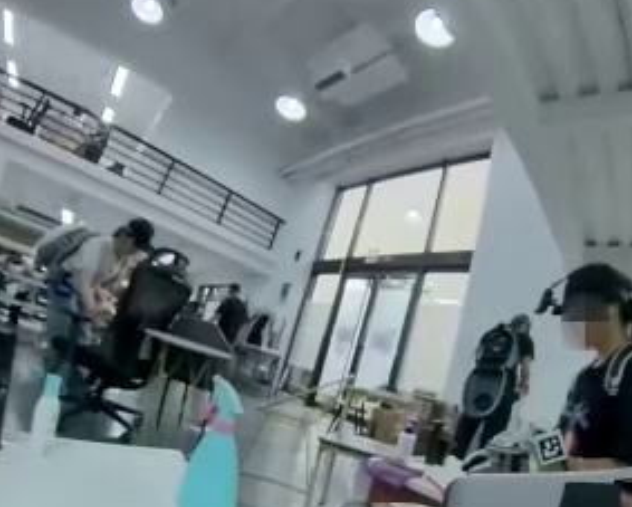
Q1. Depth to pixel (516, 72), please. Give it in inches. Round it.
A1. 62 inches from the camera.

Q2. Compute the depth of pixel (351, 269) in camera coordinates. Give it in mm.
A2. I'd estimate 5696 millimeters.

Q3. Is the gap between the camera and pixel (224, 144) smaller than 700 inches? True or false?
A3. true

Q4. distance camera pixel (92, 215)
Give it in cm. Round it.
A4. Somewhere near 570 centimeters.

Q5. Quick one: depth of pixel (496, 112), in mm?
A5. The depth is 1778 millimeters.

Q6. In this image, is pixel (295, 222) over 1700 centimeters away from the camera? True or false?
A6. false

